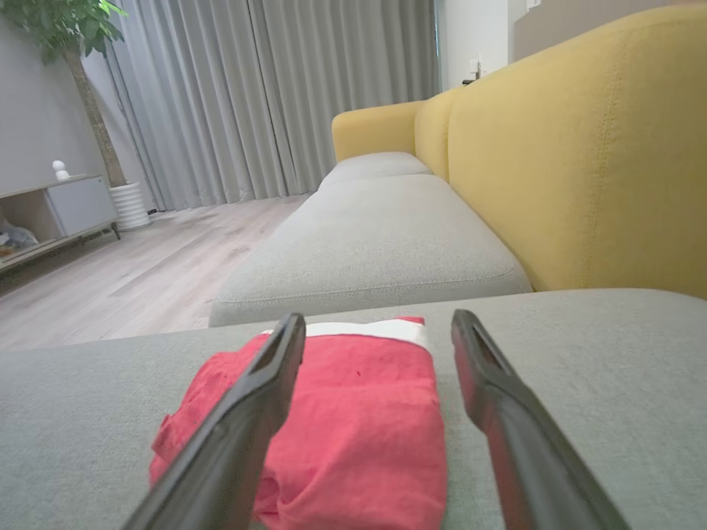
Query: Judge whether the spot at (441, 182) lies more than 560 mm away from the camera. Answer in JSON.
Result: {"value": true}
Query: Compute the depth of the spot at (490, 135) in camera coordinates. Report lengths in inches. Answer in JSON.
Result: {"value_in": 35.4}
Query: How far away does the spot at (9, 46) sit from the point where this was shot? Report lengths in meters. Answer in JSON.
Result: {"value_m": 2.481}
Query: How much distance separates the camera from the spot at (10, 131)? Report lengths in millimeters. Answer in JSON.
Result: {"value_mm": 2431}
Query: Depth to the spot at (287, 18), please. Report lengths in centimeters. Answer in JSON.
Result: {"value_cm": 320.0}
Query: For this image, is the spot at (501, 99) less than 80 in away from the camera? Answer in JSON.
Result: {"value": true}
